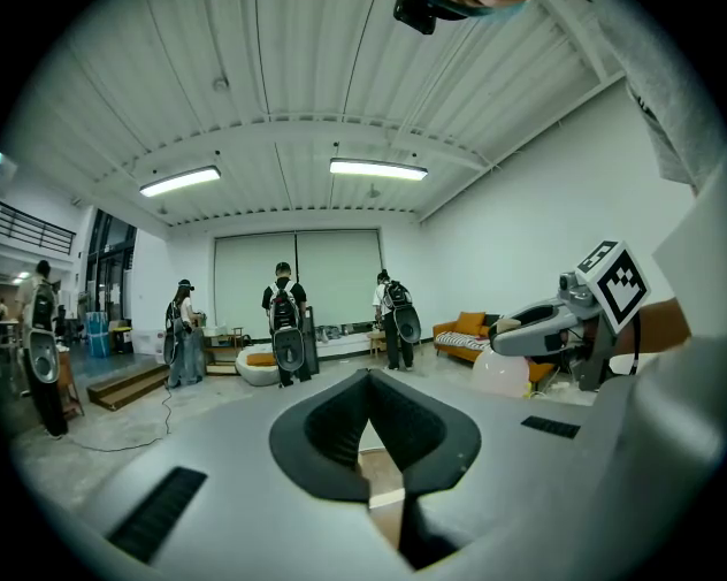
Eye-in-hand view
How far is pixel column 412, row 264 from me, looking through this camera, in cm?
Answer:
392.0 centimeters
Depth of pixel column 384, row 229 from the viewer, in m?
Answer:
3.839 meters
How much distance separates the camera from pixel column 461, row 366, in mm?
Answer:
2225 millimeters
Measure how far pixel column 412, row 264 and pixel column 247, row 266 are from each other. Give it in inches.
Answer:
146.4 inches
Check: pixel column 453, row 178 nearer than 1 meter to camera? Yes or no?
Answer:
no
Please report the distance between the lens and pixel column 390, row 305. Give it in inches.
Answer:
91.9 inches
